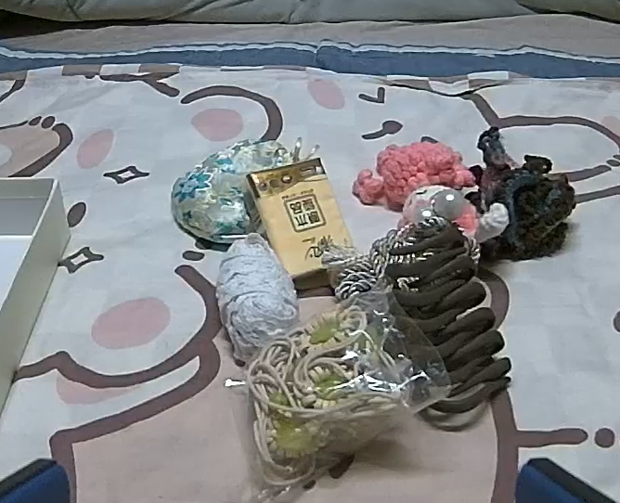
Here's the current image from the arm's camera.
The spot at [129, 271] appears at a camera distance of 44.9 cm.
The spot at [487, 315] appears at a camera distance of 37.6 cm.
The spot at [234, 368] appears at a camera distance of 39.0 cm.
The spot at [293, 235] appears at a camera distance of 43.8 cm.
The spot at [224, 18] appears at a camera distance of 78.2 cm.
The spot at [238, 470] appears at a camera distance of 33.8 cm.
